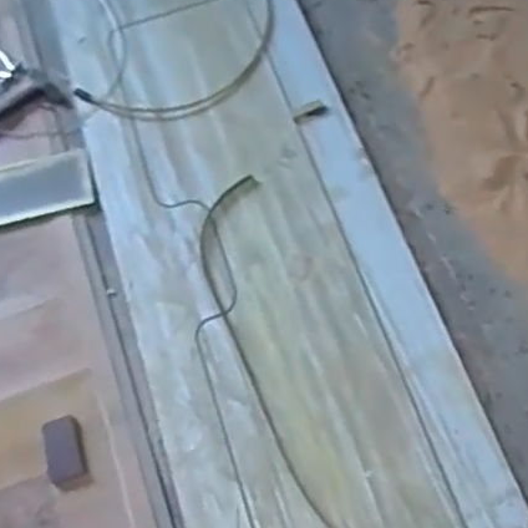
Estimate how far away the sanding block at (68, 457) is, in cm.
154.8
